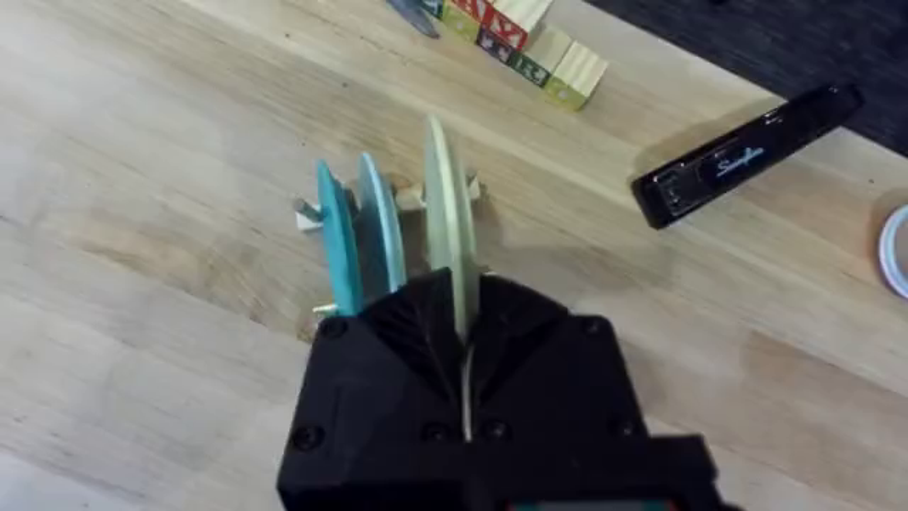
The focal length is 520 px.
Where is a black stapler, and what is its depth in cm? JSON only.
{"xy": [745, 158], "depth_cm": 33.6}
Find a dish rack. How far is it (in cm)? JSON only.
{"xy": [309, 213], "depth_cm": 32.0}
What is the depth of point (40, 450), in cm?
33.3
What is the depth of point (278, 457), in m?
0.349
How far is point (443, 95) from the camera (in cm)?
38.1
